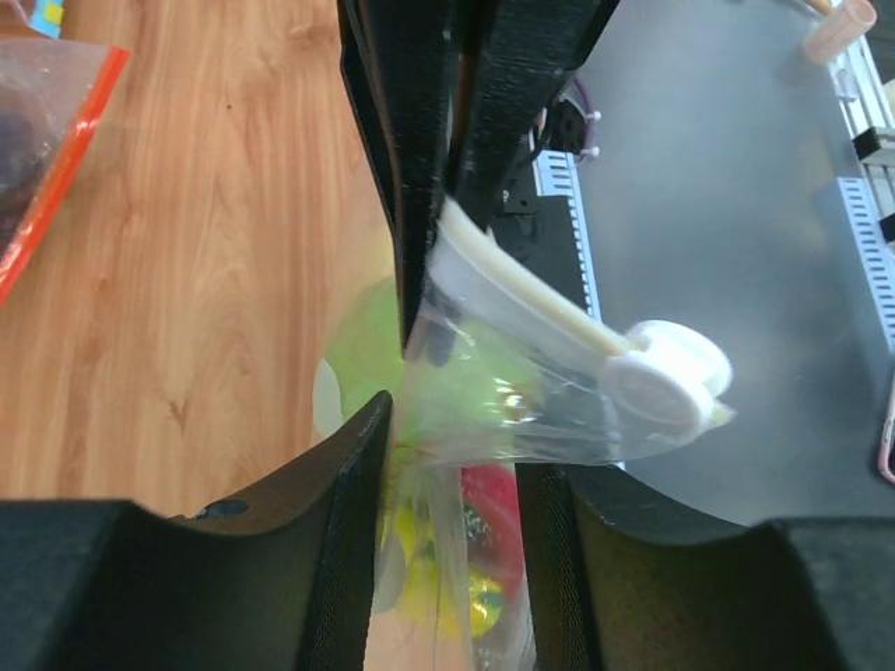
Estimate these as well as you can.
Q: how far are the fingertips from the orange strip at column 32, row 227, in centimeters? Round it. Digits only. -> 32
